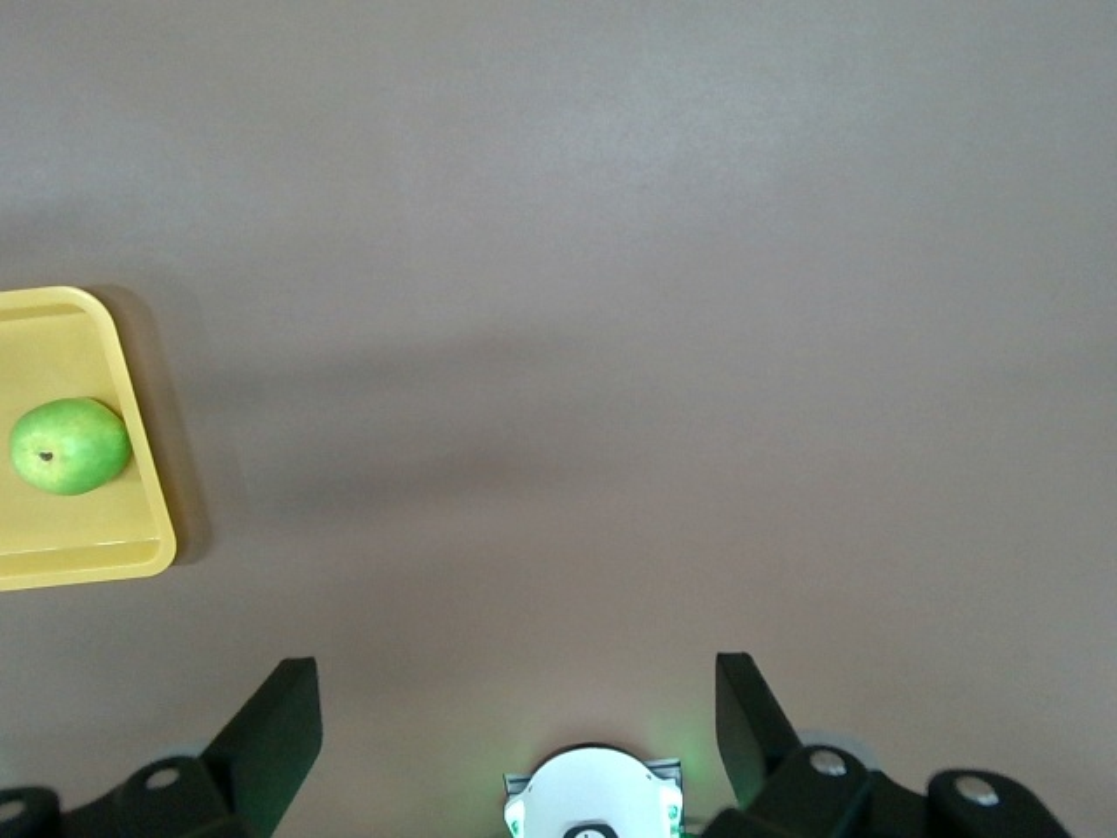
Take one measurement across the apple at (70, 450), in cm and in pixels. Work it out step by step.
Actual size: about 7.8 cm
Opposite edges: (54, 402), (84, 492)
Size in the image = sqrt((84 - 54)^2 + (492 - 402)^2) = 95 px
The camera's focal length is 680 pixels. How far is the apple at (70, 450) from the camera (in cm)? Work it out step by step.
Depth = focal length * actual size / size in the image = 680 * 7.8 / 95 = 55.8 cm
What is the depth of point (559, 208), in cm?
54.6
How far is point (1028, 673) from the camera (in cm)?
66.3
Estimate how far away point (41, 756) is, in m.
0.711
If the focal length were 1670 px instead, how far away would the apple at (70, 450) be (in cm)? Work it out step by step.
Depth = focal length * actual size / size in the image = 1670 * 7.8 / 95 = 137.1 cm
